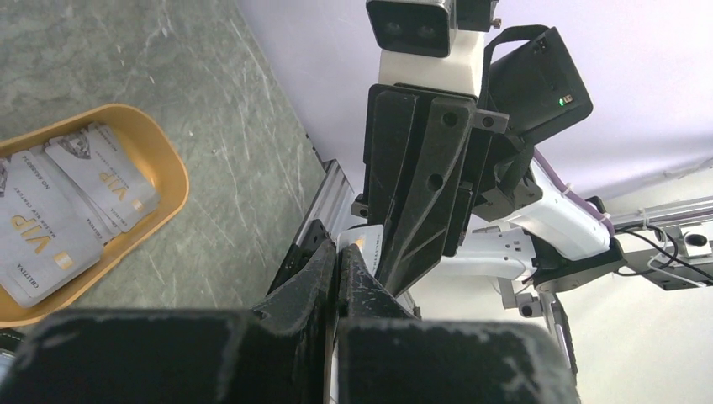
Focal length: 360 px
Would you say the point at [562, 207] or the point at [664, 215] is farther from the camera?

the point at [664, 215]

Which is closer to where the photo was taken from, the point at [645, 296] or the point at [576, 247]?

the point at [576, 247]

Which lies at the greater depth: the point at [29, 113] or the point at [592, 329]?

the point at [592, 329]

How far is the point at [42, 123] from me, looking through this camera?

28.0 centimeters

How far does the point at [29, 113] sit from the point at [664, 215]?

93.0 centimeters

